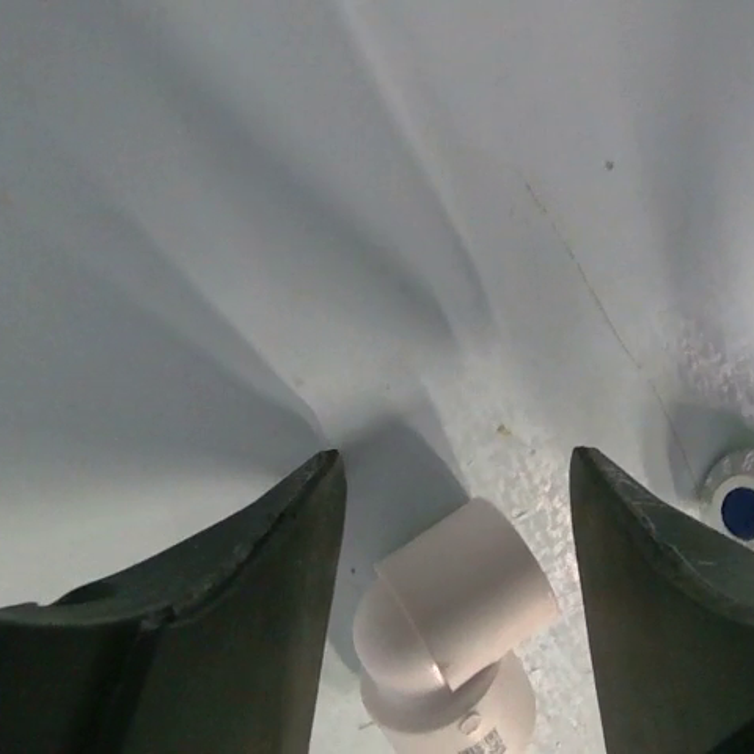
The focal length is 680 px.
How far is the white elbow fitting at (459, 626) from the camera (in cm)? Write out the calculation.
Actual size ≈ 4.3 cm
Endpoints: (354, 626), (545, 626)
Size in the image = 545 − 354 = 191 px
Depth = focal length × actual size ÷ size in the image = 680 × 4.3 ÷ 191 = 15.3 cm
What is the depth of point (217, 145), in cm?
11.7
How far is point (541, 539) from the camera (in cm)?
18.9
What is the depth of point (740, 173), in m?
0.171
